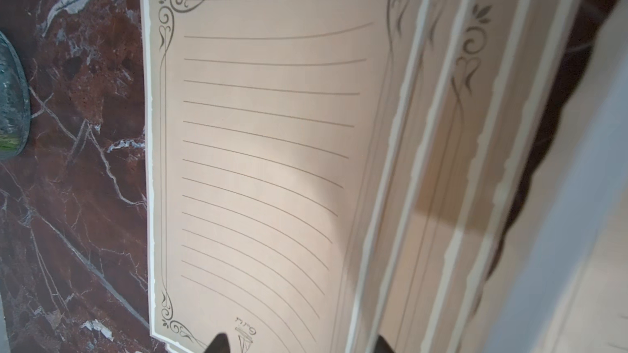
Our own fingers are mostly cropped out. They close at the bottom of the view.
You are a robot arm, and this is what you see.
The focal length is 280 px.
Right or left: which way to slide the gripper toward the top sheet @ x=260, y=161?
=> left
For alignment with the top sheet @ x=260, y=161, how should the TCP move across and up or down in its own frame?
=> left: 0.9 inches, then up: 1.1 inches
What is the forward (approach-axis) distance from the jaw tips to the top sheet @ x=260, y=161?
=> 3.5 inches
